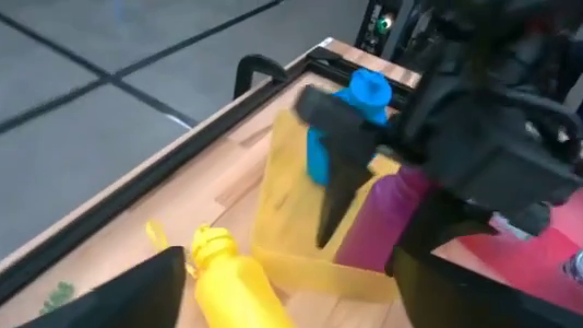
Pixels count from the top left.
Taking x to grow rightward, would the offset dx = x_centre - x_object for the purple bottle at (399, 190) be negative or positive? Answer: negative
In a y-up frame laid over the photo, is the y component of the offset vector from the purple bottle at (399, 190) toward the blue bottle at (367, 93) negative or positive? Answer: positive
